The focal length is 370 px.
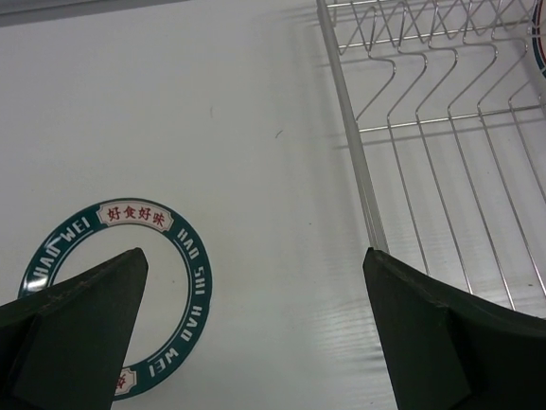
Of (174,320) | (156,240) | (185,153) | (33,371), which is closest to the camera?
(33,371)

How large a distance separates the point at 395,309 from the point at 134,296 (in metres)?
0.09

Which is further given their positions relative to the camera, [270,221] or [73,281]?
[270,221]

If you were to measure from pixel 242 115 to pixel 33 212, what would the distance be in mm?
242

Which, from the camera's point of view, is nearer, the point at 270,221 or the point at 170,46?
the point at 270,221

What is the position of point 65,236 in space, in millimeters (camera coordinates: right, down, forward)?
(-202, 30, 356)

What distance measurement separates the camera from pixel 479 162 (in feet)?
1.21

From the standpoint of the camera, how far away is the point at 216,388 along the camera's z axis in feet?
0.99

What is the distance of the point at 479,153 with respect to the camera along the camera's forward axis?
372mm

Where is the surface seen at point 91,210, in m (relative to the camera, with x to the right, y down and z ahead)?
(-0.179, 0.006, 0.361)

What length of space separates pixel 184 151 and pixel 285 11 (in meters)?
0.23

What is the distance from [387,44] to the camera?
0.43 m

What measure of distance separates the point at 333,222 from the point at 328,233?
1.2cm

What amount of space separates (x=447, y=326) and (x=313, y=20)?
17.86 inches

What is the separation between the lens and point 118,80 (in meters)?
0.44

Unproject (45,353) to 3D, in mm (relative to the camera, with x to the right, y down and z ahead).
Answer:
(-52, 34, 83)

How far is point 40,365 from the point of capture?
0.266 feet

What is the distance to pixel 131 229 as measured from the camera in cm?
35.7

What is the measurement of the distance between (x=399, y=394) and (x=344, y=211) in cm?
25.1

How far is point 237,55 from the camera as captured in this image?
1.454 feet

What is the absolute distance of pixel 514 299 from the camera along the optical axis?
1.039ft

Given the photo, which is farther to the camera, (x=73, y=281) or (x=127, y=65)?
(x=127, y=65)

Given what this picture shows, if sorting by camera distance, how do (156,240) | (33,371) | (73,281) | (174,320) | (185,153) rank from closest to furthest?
1. (33,371)
2. (73,281)
3. (174,320)
4. (156,240)
5. (185,153)
